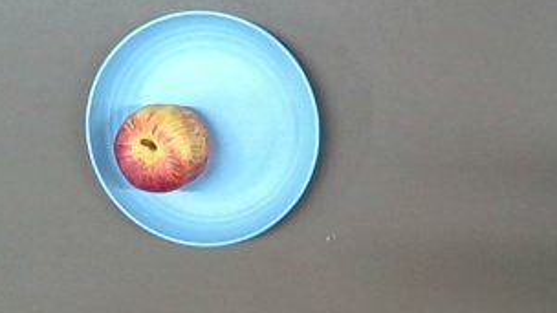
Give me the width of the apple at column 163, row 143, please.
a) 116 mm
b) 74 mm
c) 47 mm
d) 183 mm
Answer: b
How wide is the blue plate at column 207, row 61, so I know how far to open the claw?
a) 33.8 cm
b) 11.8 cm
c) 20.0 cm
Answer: c
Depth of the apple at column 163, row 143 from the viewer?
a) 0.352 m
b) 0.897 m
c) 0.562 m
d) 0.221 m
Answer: c
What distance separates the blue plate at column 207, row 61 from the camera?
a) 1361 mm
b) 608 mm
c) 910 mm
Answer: b
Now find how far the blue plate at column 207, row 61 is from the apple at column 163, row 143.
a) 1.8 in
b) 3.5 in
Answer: b
